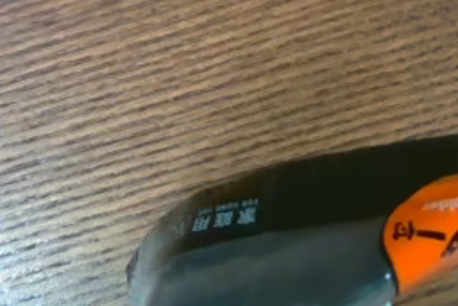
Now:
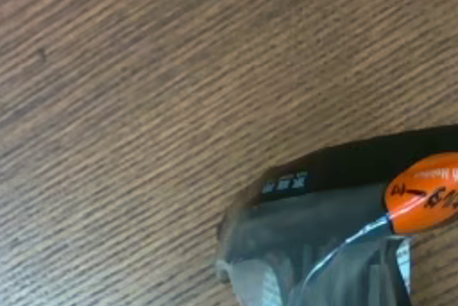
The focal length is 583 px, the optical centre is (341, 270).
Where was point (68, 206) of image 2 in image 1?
[48, 105]
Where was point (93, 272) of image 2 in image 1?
[66, 205]
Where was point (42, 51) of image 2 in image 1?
out of view
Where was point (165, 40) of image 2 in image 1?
out of view
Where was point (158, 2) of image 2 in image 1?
out of view
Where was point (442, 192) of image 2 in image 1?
moved
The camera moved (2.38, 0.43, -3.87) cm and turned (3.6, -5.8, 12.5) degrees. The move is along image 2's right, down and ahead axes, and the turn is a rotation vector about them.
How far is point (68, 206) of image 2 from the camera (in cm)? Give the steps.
Match in image 1: (48, 105)
Lens distortion: small
Without the rotation = (48, 105) rotated by (-3.6, 5.8, -12.5) degrees = (98, 207)
Parallax in x = 98 − 68 = 30 px
Pixels from centre = 98 − 341 = -243 px
Depth = (focal length × move right − pixels from centre × move ahead) ÷ parallax = (583 × 2.38 − (-243) × (-3.87)) ÷ 30 = (1387.54 − 940.41) ÷ 30 = 447.13 ÷ 30 = 14.9 cm
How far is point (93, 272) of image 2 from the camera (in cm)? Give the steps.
Match in image 1: (66, 205)
Lens distortion: small
Without the rotation = (66, 205) rotated by (-3.6, 5.8, -12.5) degrees = (132, 296)
Parallax in x = 132 − 93 = 39 px
Pixels from centre = 132 − 341 = -209 px
Depth = (focal length × move right − pixels from centre × move ahead) ÷ parallax = (583 × 2.38 − (-209) × (-3.87)) ÷ 39 = (1387.54 − 808.83) ÷ 39 = 578.71 ÷ 39 = 14.8 cm
